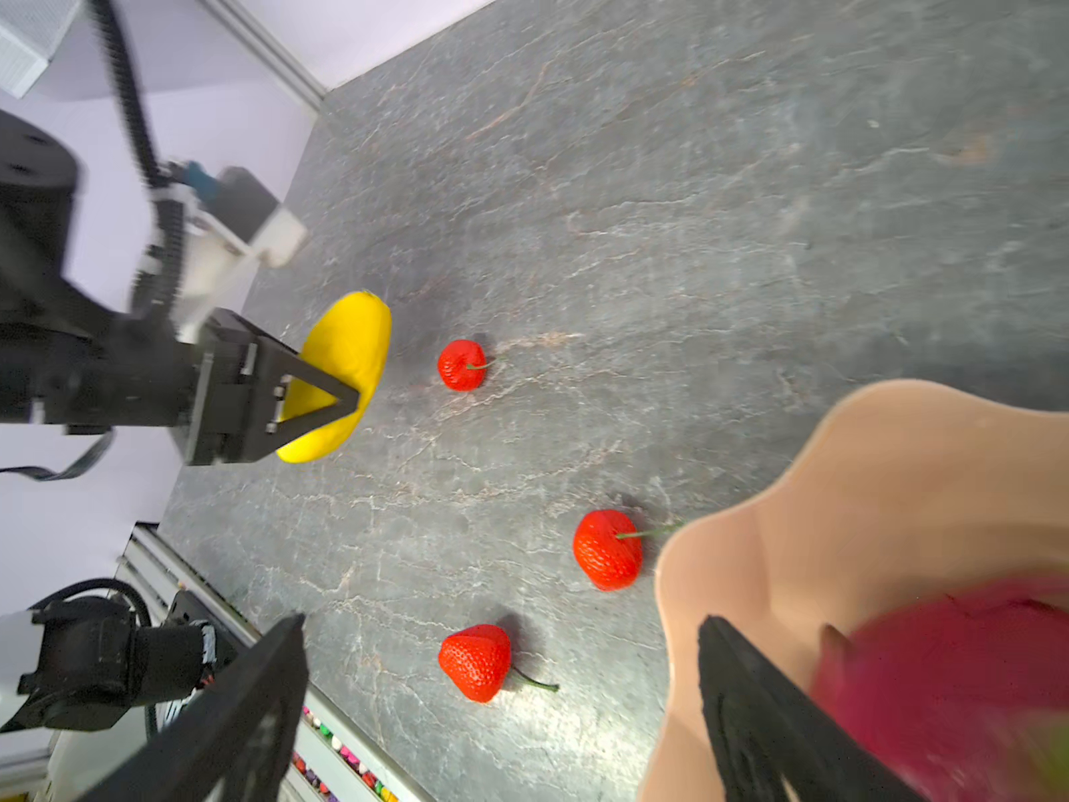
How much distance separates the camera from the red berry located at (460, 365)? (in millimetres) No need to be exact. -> around 347 mm
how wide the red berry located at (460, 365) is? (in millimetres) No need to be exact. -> around 39 mm
